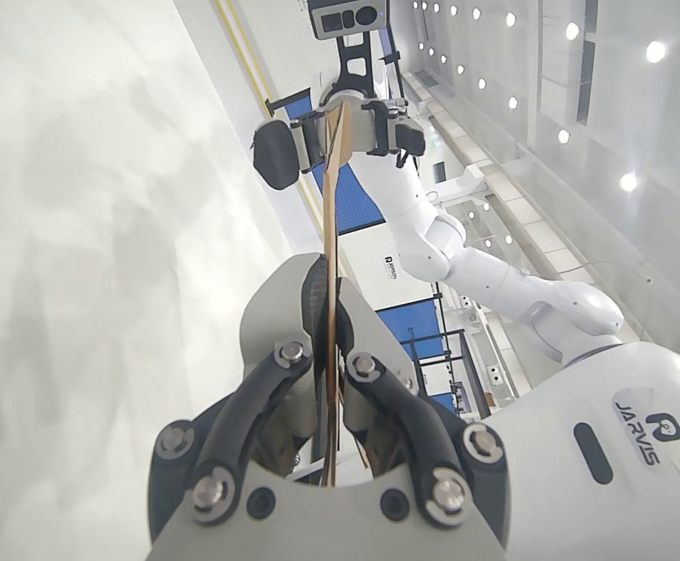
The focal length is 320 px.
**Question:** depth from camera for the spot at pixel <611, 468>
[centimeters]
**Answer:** 33.1 centimeters

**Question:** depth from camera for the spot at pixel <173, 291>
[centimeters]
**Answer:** 31.6 centimeters

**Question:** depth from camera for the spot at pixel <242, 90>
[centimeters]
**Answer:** 233.3 centimeters

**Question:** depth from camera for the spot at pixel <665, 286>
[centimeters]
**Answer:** 368.8 centimeters

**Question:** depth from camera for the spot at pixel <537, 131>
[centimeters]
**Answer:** 510.6 centimeters

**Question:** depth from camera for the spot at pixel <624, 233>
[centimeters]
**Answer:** 410.8 centimeters

